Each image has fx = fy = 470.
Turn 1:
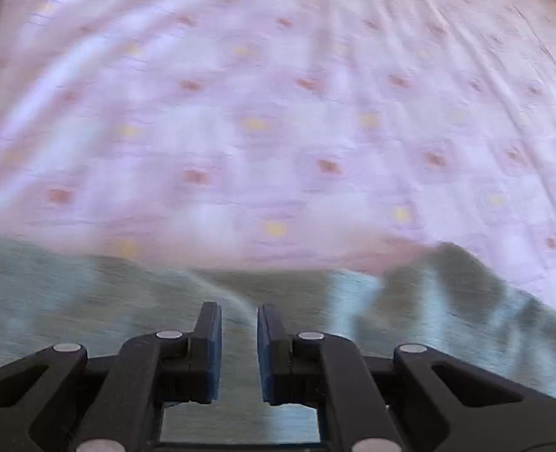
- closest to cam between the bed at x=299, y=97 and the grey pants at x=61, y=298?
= grey pants
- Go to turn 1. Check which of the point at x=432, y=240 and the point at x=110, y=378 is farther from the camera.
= point at x=432, y=240
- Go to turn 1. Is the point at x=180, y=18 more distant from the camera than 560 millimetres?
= no
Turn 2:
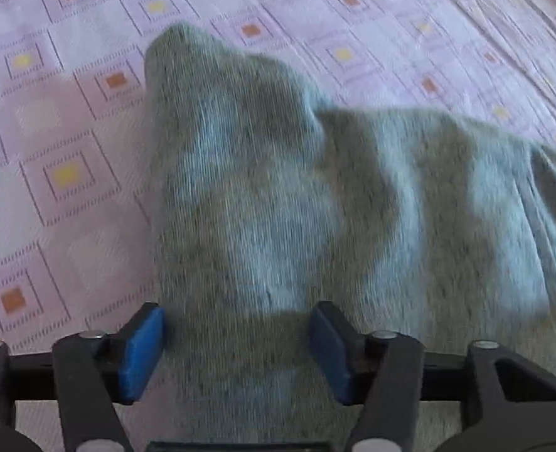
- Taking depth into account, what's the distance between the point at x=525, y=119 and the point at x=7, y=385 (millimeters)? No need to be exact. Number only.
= 323
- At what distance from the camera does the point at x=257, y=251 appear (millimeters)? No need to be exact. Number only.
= 147
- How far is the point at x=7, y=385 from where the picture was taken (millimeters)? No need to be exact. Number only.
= 76
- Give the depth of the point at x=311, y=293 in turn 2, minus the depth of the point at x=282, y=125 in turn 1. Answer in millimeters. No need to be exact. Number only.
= -166
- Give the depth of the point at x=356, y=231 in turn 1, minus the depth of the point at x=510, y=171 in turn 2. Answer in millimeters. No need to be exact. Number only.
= 78
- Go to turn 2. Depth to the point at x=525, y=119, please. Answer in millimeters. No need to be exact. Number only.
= 286
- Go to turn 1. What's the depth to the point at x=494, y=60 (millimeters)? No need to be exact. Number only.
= 431
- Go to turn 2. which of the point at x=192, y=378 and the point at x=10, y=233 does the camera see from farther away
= point at x=10, y=233
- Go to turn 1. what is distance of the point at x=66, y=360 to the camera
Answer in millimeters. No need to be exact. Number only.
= 82
